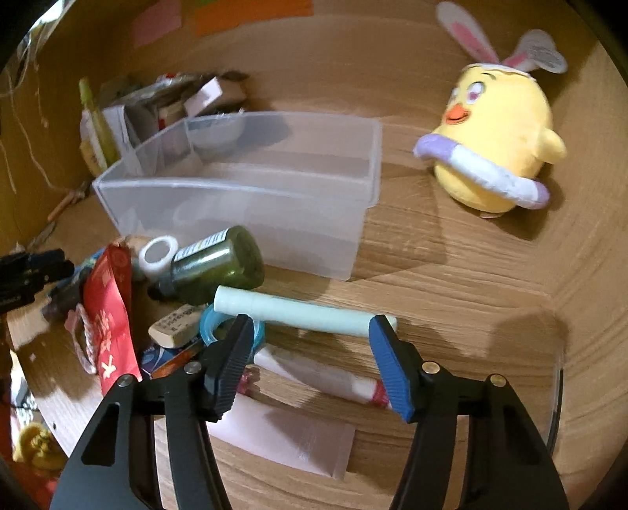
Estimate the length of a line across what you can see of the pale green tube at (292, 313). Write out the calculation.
Real size ≈ 1.5 cm
Endpoints: (290, 326), (295, 300)
Size in the image = √((295 − 290)² + (326 − 300)²) = 26 px
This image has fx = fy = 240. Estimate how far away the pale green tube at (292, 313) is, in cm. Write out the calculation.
Depth = focal length × real size ÷ size in the image = 240 × 1.5 ÷ 26 = 13.8 cm
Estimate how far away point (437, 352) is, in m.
0.135
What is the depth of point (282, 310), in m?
0.130
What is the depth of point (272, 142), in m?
0.262
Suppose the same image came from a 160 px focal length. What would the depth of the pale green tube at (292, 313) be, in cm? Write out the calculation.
Depth = focal length × real size ÷ size in the image = 160 × 1.5 ÷ 26 = 9.2 cm
